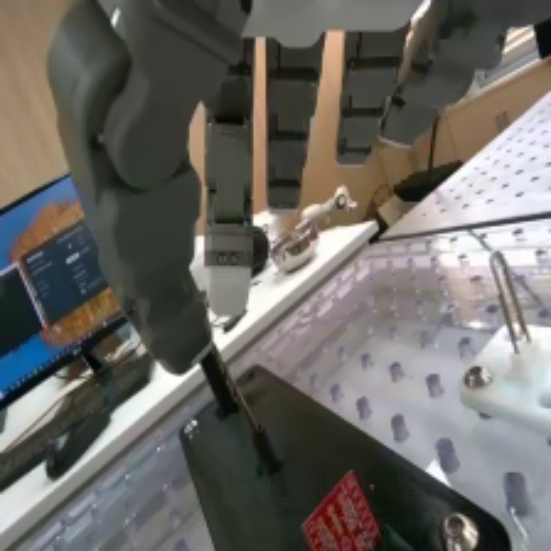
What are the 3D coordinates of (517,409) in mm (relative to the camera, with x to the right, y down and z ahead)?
(81, 35, 113)

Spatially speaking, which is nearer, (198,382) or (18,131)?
(198,382)

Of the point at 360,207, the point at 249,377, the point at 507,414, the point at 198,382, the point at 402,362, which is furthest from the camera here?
the point at 360,207

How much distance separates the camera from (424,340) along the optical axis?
0.185 metres

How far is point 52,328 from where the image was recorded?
824 millimetres

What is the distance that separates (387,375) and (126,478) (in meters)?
0.193

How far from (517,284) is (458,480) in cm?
10.8

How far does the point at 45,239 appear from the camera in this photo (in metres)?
0.833

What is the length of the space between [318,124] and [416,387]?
3.208 metres

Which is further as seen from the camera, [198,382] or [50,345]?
[50,345]

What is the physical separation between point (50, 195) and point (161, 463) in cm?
82.2

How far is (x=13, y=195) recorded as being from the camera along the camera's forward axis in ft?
7.296

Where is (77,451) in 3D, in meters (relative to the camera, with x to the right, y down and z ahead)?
(-0.321, 0.213, 0.532)

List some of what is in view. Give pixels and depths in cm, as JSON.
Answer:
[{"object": "black plate", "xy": [313, 461], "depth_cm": 14.3}]

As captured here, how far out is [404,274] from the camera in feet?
0.889

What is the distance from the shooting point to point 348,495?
96 millimetres

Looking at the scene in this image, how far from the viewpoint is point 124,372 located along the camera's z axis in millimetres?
766

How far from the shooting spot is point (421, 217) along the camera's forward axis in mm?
358
